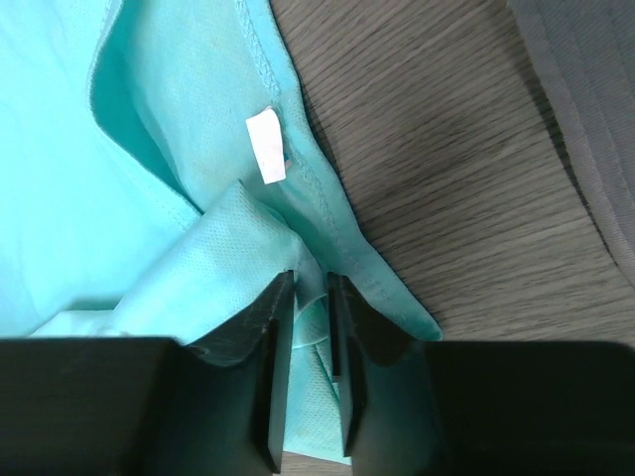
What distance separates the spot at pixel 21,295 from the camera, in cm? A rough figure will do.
approximately 29 centimeters
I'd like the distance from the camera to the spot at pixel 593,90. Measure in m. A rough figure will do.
approximately 0.08 meters
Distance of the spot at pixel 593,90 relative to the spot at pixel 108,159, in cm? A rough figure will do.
approximately 20 centimeters
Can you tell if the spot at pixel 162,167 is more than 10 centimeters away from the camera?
yes
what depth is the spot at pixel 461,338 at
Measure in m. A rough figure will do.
approximately 0.14 meters
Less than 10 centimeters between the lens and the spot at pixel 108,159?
no
